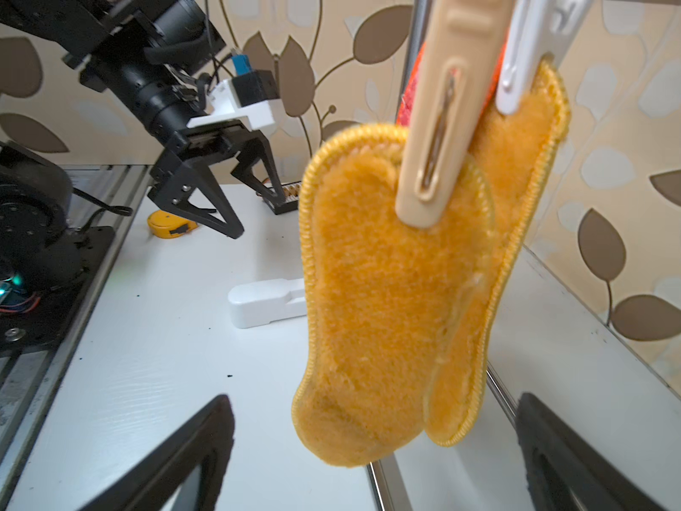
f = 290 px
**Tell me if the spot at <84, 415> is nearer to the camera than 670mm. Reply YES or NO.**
YES

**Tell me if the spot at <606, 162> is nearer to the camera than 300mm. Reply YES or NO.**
NO

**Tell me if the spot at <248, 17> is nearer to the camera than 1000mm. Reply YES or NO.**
YES

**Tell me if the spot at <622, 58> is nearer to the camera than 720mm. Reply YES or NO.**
YES

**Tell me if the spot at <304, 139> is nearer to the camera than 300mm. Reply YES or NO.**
NO

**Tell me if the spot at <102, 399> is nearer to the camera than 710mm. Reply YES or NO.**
YES

